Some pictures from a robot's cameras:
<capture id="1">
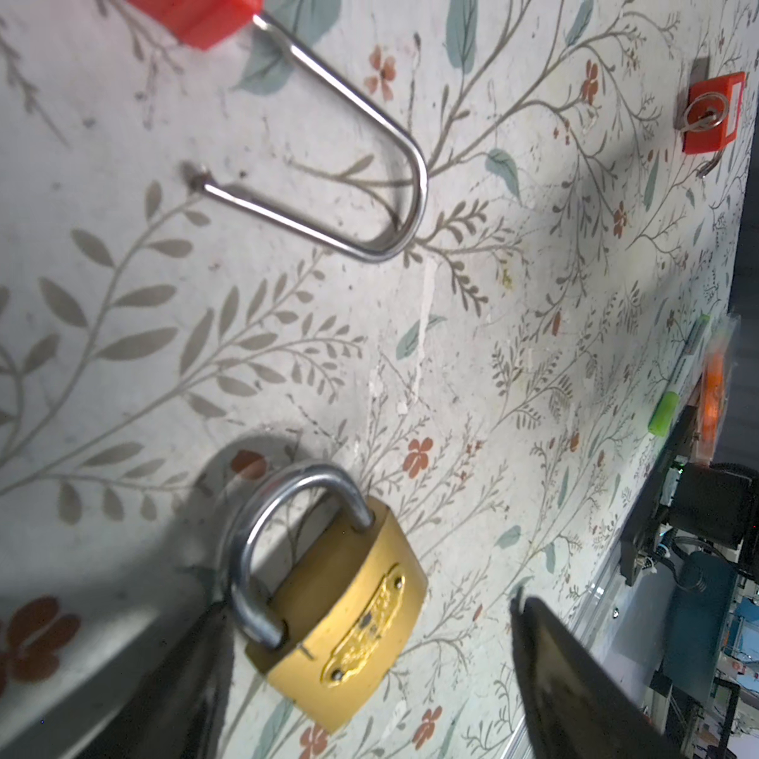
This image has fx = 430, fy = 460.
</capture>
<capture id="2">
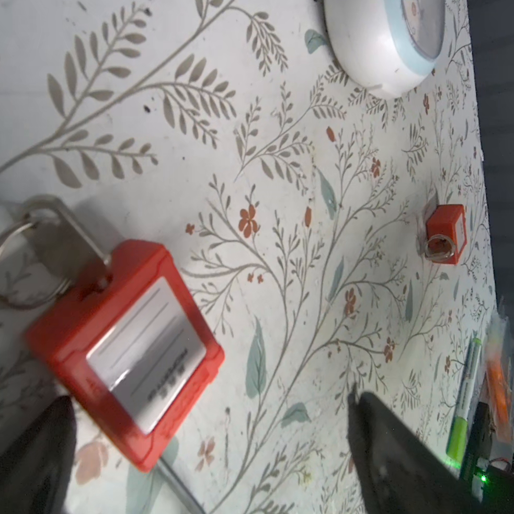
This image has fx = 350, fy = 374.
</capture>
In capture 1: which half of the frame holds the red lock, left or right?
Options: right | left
right
